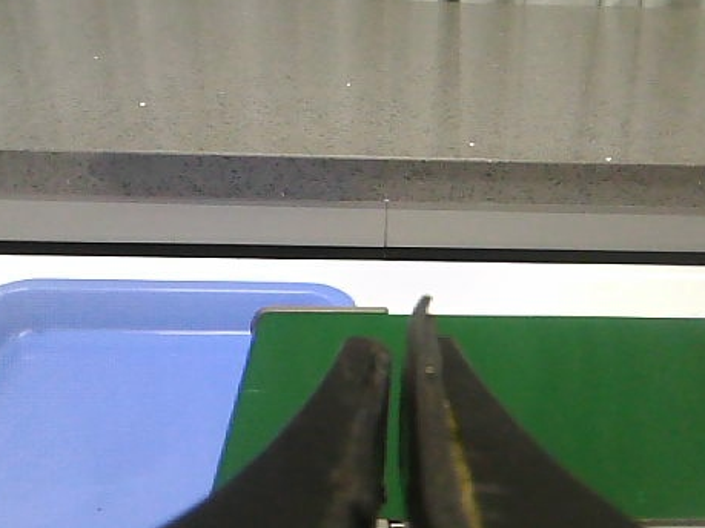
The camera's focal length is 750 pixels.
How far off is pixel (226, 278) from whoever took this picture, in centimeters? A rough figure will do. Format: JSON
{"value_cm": 62}
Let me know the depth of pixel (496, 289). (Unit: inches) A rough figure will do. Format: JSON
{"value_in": 24}
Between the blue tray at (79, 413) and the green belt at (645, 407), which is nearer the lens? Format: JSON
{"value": "green belt"}
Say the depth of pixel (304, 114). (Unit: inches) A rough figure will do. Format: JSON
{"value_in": 27}
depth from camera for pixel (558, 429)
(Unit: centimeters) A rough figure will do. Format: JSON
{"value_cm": 36}
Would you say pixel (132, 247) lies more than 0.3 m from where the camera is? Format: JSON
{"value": true}
